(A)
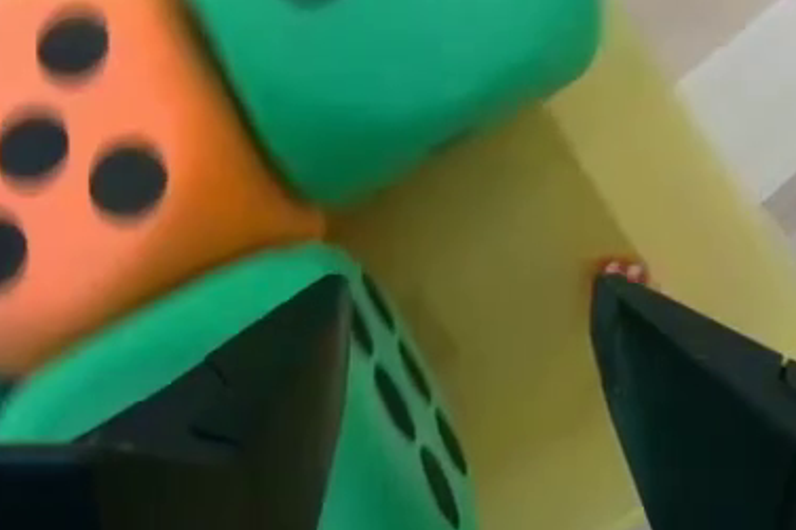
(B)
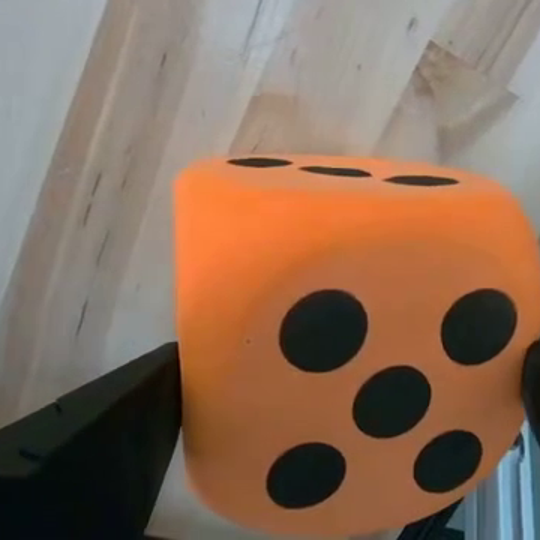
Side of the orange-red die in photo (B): right.
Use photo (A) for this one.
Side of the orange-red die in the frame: left.
